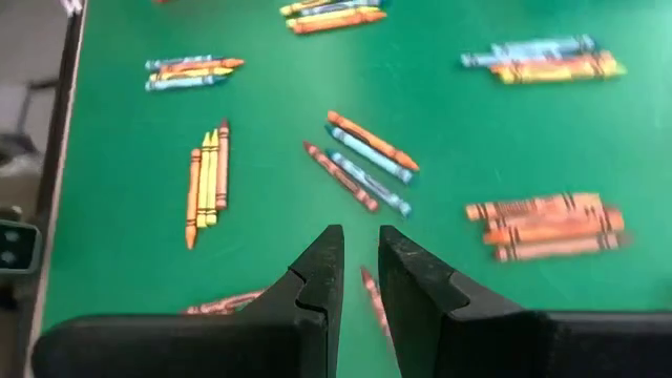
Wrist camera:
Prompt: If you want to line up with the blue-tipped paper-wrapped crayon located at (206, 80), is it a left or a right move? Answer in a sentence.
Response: In this image, the blue-tipped paper-wrapped crayon located at (206, 80) sits on the gripper's left.

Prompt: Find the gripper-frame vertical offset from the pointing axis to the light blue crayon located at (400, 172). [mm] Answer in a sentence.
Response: In the end effector's frame, the vertical correction needed to align with the light blue crayon located at (400, 172) is 31mm down.

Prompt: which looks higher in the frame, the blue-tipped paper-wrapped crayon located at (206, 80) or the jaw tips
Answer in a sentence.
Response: In the frame, the blue-tipped paper-wrapped crayon located at (206, 80) appears higher than the jaw tips.

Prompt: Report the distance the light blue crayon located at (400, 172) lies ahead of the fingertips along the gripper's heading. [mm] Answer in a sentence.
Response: Along the tool axis, the light blue crayon located at (400, 172) sits beyond the tool tip by 165mm.

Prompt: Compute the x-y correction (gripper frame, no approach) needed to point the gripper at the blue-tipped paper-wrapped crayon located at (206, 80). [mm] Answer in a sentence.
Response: To center the blue-tipped paper-wrapped crayon located at (206, 80) on the tool axis, the gripper moves 140mm left and 34mm up.

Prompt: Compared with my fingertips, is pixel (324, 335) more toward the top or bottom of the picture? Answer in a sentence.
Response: Pixel (324, 335) is closer to the bottom edge than the fingertips.

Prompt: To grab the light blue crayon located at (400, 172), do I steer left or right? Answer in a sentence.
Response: With the gripper as reference, the light blue crayon located at (400, 172) sits to the right.

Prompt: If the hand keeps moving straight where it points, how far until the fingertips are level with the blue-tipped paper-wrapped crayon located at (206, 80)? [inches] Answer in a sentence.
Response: Along the gripper's pointing direction, the blue-tipped paper-wrapped crayon located at (206, 80) lies ahead of the fingertips by 10in.

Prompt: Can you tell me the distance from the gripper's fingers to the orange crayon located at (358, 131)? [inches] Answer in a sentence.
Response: The distance from the fingertips to the orange crayon located at (358, 131) is 8in.

